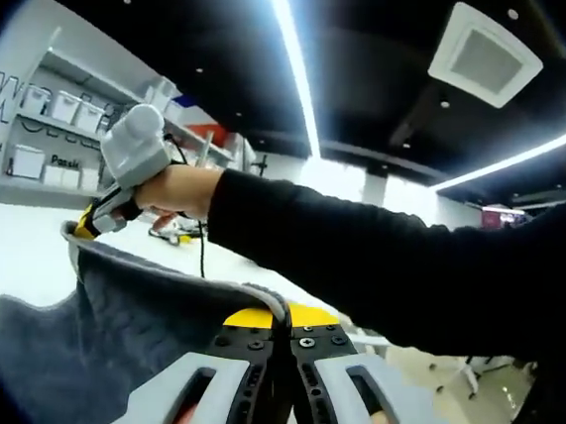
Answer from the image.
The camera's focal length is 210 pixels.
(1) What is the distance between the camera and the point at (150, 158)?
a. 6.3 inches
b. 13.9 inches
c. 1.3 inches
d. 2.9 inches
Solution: a
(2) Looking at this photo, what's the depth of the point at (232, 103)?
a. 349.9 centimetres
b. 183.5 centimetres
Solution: a
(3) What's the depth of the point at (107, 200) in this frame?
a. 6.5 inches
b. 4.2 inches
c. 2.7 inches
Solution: a
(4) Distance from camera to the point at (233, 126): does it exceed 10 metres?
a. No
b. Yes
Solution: a
